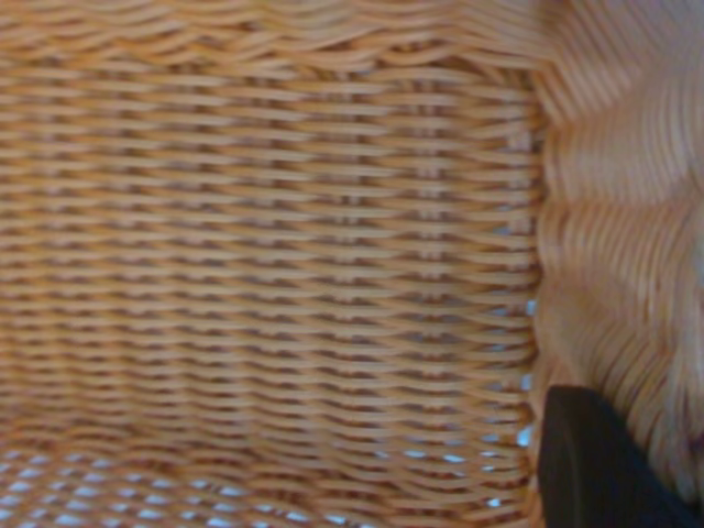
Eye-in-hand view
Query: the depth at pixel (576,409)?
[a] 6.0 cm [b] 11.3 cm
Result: b
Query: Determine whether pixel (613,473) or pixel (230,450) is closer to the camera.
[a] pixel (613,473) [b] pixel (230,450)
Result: a
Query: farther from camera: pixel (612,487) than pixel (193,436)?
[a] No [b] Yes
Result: a
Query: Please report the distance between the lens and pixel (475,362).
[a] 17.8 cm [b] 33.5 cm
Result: a
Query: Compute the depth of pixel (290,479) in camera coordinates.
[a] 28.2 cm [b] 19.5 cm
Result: b
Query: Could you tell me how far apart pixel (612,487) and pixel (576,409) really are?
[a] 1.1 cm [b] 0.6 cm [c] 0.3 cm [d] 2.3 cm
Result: d
